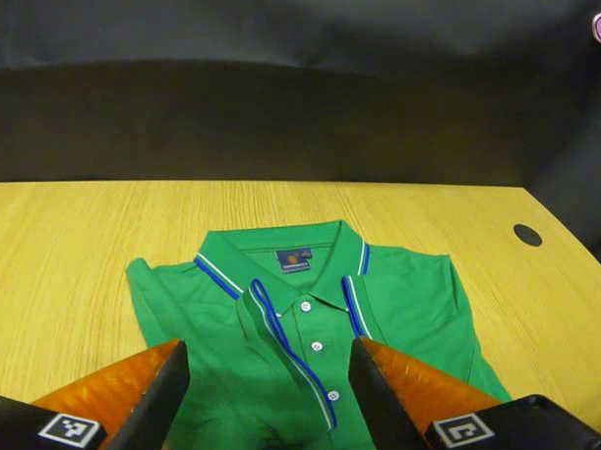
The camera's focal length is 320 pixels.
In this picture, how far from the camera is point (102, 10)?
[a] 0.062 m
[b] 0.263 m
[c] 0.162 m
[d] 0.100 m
c
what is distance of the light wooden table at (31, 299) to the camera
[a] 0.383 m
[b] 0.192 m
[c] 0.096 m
b
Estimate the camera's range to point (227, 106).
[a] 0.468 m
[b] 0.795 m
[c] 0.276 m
c
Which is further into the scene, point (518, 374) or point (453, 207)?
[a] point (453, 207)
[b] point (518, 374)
a
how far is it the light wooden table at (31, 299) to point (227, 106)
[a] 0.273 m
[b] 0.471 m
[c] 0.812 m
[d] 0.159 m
a
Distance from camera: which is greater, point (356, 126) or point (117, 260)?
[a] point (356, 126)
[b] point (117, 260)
a
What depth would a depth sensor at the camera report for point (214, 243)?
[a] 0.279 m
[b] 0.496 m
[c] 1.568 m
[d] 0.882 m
a
